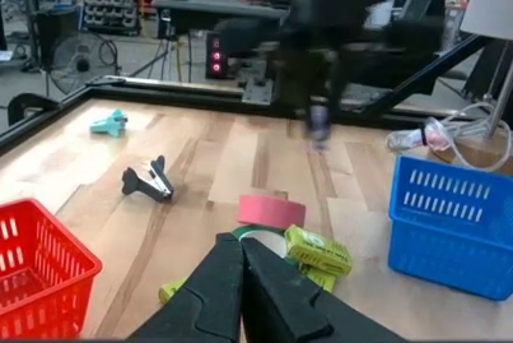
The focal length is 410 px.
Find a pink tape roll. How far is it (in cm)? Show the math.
Position in the image: (265, 211)
Opposite edges: (239, 207), (305, 217)
Size in pixels = sqrt((305 - 239)^2 + (217 - 207)^2) = 67 px
True size ≈ 5.9 cm
Distance from the camera = focal length * true size / size in pixels = 410 * 5.9 / 67 = 36.1 cm
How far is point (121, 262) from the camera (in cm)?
35.9
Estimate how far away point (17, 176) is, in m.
0.48
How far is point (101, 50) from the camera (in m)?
3.42
